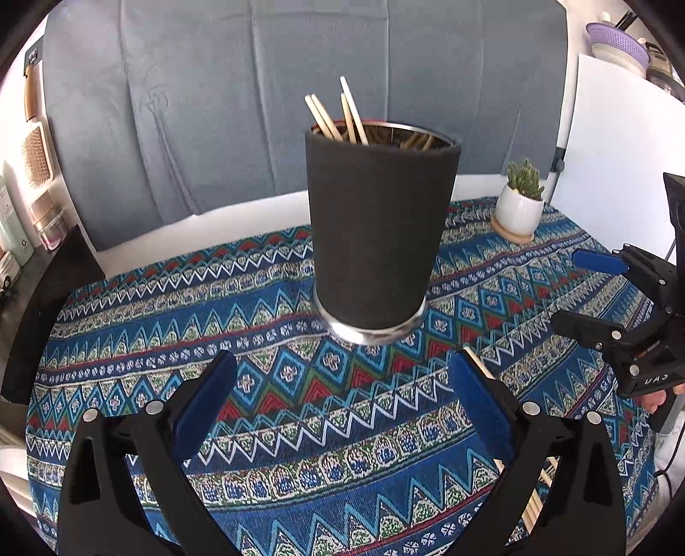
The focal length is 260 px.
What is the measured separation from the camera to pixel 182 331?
0.759ft

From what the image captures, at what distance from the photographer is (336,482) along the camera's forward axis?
0.140 meters

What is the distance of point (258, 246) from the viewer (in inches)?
12.94

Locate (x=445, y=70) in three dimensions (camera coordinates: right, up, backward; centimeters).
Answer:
(18.8, 37.3, -33.6)

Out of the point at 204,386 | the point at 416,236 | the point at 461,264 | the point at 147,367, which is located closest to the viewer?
the point at 204,386

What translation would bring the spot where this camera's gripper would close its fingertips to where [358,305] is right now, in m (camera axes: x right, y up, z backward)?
(0.014, 0.014, -0.077)

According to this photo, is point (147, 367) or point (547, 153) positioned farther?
point (547, 153)

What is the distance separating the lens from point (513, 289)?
0.267 metres

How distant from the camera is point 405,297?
0.671 feet

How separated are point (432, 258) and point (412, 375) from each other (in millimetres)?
96

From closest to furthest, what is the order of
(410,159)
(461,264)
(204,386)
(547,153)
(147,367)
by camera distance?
1. (204,386)
2. (410,159)
3. (147,367)
4. (461,264)
5. (547,153)

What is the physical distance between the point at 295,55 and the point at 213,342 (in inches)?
15.26

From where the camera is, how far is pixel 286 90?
309 millimetres

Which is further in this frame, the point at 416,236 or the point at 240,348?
the point at 240,348

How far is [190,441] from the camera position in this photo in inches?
2.43

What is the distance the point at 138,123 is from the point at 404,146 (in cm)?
38.2

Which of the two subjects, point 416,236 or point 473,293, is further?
point 473,293

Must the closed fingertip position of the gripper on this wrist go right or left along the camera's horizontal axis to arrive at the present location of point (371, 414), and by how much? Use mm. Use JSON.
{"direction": "right", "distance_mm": 23}

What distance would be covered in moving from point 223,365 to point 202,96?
375 millimetres

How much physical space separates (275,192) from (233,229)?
0.099 m

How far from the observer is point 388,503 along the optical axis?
127mm

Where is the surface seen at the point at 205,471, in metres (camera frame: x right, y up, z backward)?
(-0.100, -0.143, -0.136)

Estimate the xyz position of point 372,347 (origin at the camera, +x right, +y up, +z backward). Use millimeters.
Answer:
(28, -60, -225)

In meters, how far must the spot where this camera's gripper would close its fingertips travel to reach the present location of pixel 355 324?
0.095

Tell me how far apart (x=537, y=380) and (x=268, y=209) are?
17.95 inches

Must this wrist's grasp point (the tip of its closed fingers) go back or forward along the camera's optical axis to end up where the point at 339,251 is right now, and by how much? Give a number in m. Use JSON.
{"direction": "forward", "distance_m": 0.052}

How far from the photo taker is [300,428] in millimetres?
170
